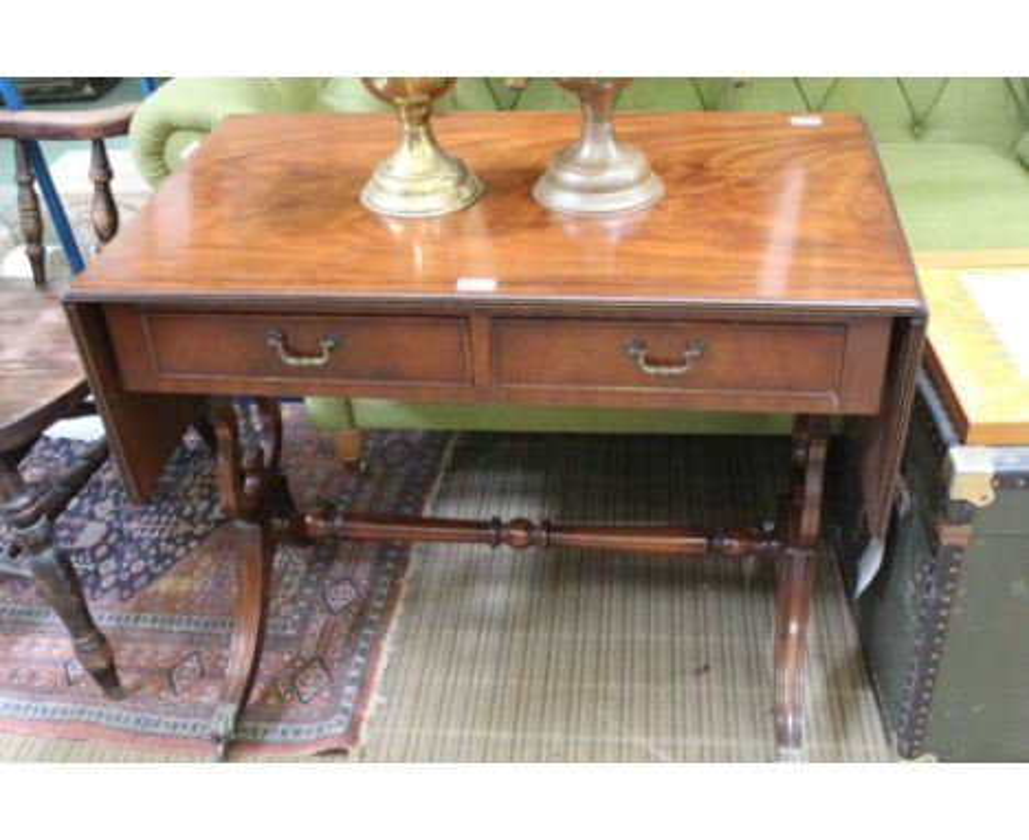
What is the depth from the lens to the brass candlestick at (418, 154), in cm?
111.5
